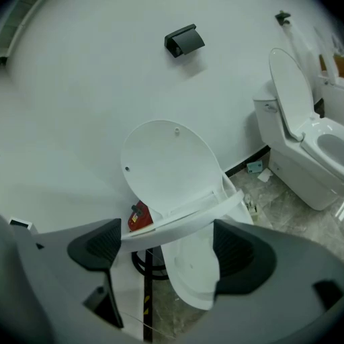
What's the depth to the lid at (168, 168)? 394 millimetres.
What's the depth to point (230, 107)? 556 millimetres.
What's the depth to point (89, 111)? 477 millimetres.
